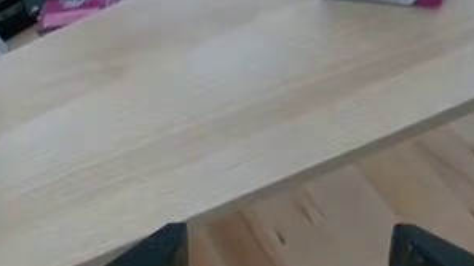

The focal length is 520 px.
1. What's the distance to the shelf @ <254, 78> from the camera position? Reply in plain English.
The range from the camera to the shelf @ <254, 78> is 29.8 centimeters.
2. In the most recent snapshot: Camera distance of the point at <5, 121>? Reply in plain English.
The camera is separated from the point at <5, 121> by 34.4 centimeters.
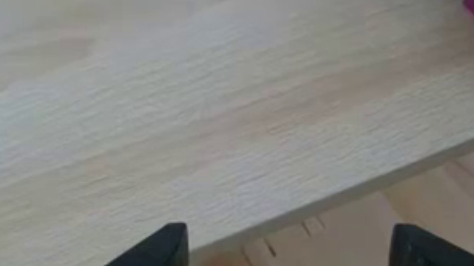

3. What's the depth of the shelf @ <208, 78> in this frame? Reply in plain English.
The range from the camera to the shelf @ <208, 78> is 22.6 centimeters.
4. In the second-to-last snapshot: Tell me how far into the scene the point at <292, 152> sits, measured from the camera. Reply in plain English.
The point at <292, 152> is at a depth of 26.1 centimeters.
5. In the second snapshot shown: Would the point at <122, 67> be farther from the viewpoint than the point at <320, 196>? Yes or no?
yes
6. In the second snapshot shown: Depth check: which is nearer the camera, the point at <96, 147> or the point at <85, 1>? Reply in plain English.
For the point at <96, 147> versus the point at <85, 1>, closer to the camera is the point at <96, 147>.
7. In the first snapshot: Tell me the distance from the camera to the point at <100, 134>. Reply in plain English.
The point at <100, 134> appears at a camera distance of 30.8 centimeters.
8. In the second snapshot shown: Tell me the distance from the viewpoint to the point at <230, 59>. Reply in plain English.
The estimated depth of the point at <230, 59> from the camera is 23.1 centimeters.
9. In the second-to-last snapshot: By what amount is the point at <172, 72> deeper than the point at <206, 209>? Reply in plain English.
From the viewpoint, the point at <172, 72> is farther than the point at <206, 209> by approximately 6.6 centimeters.
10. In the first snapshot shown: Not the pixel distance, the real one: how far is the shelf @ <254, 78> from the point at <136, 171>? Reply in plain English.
From the shelf @ <254, 78> to the point at <136, 171> it is 8.5 centimeters.
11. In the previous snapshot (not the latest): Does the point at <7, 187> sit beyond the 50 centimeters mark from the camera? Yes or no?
no
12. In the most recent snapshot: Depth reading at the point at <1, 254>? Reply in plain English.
The depth of the point at <1, 254> is 20.1 centimeters.
